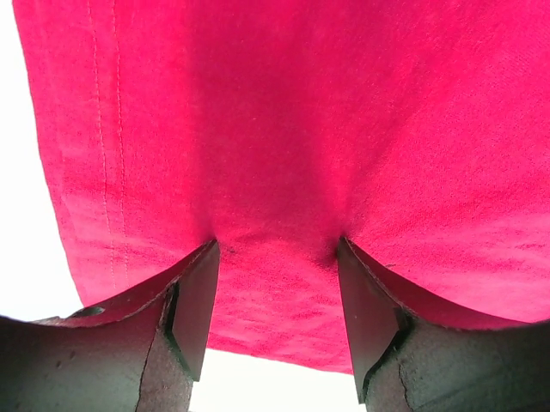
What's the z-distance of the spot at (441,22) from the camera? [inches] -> The spot at (441,22) appears at a camera distance of 3.7 in.
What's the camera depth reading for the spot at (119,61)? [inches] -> The spot at (119,61) sits 4.1 in from the camera.
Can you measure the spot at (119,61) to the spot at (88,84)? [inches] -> From the spot at (119,61) to the spot at (88,84) it is 0.6 in.
